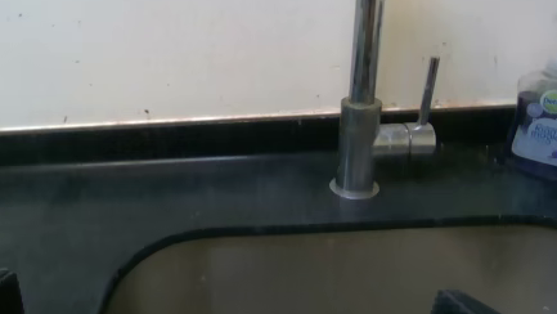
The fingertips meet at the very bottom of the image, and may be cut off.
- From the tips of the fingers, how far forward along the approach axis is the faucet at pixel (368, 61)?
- 29.4 centimetres
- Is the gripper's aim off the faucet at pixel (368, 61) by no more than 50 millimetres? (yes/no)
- no
